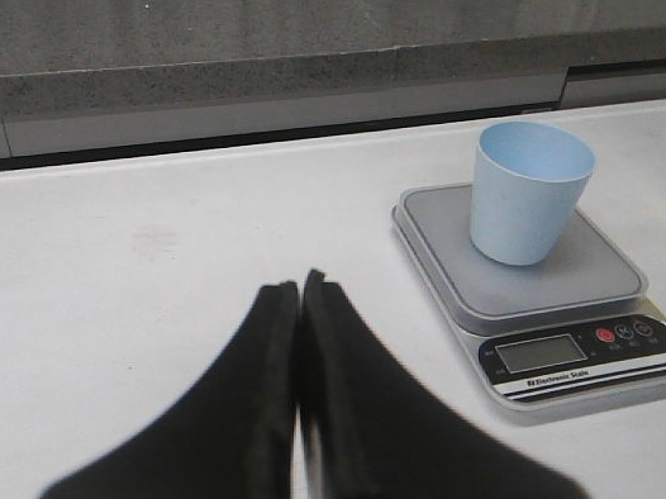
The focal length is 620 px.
Lengthwise, the cup comes in at around 10.3 cm.
